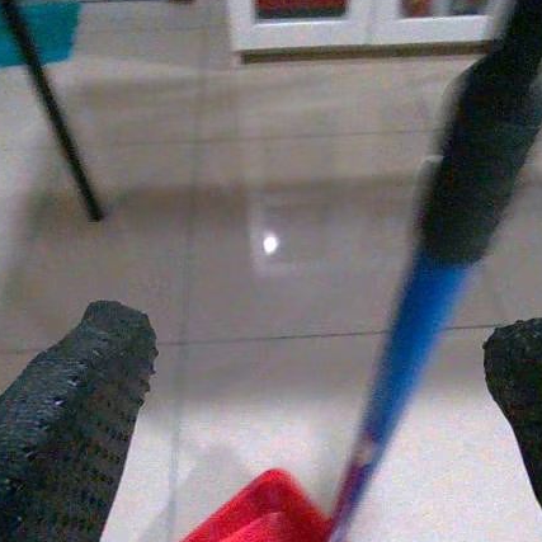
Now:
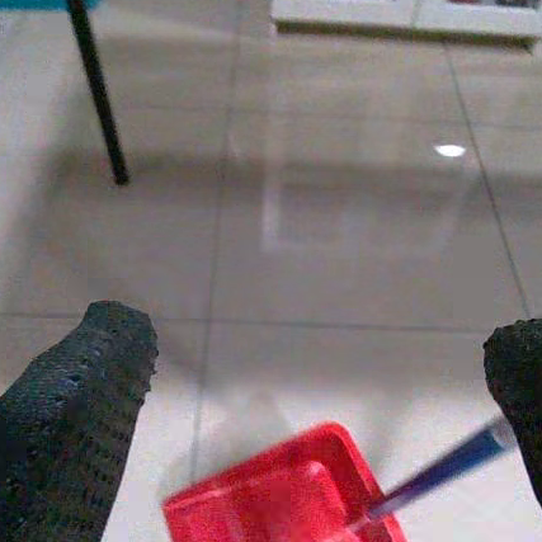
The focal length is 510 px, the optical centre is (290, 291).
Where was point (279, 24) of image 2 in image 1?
[241, 55]
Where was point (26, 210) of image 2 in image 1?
[7, 254]
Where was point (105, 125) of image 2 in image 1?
[76, 164]
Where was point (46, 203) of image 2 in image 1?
[26, 246]
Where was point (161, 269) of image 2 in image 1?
[141, 299]
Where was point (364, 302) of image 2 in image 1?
[343, 313]
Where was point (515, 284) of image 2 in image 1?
[491, 281]
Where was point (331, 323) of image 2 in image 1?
[311, 335]
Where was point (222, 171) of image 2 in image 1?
[196, 199]
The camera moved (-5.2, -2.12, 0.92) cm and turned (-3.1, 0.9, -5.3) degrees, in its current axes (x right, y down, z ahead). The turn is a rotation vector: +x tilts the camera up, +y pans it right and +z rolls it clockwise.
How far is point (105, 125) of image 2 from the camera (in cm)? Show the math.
In image 1: (76, 164)
Lens distortion: small
With the camera's turn undone = (76, 164) rotated by (3.1, -0.9, 5.3) degrees = (77, 113)
Parallax in x = 77 - 105 = -28 px
Pixels from centre = 77 - 290 = -213 px
Depth = (focal length * move right - pixels from centre * move ahead) / parallax = (510 * (-5.2) - (-213) * 0.92) / (-28) = (-2652 - (-195.96)) / (-28) = -2456.04 / (-28) = 87.7 cm
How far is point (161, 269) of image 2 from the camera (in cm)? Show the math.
In image 1: (141, 299)
Lens distortion: small
With the camera's turn undone = (141, 299) rotated by (3.1, -0.9, 5.3) degrees = (133, 257)
Parallax in x = 133 - 161 = -28 px
Pixels from centre = 133 - 290 = -157 px
Depth = (focal length * move right - pixels from centre * move ahead) / parallax = (510 * (-5.2) - (-157) * 0.92) / (-28) = (-2652 - (-144.44)) / (-28) = -2507.56 / (-28) = 89.6 cm
